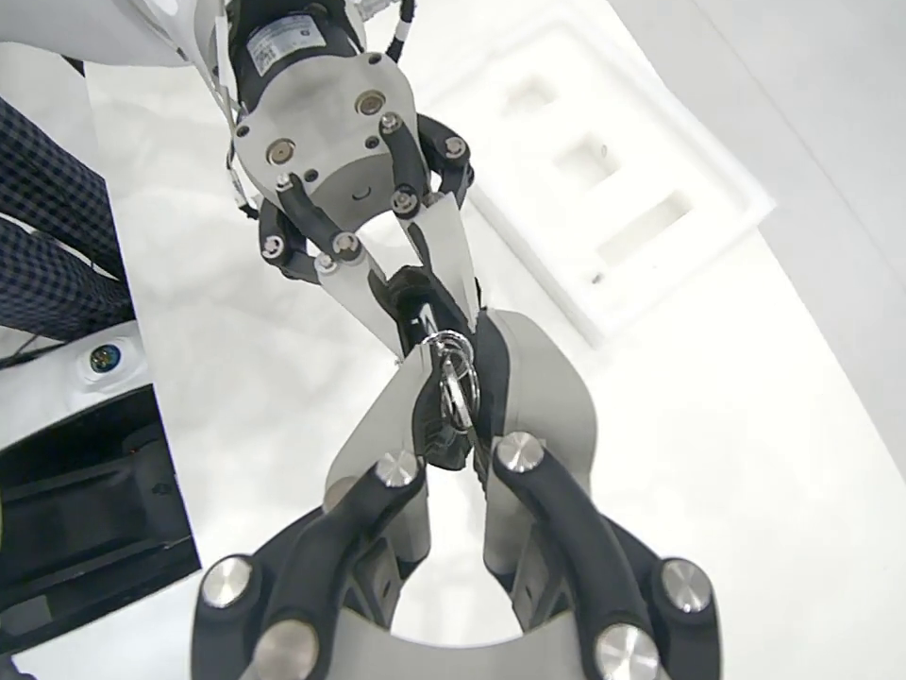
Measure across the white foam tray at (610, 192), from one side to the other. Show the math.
Physical size ≈ 21.6 cm
Edges: (499, 233), (669, 92)
Size in pixels = √((669 − 499)² + (233 − 92)²) = 221 px
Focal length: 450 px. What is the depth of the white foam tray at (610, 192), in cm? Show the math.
Depth = focal length × physical size / size in pixels = 450 × 21.6 / 221 = 44.0 cm
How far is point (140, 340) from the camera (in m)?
0.681
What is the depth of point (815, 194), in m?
1.135
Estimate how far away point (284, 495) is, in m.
0.405
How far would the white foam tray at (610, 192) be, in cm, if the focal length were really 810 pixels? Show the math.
Depth = focal length × physical size / size in pixels = 810 × 21.6 / 221 = 79.2 cm
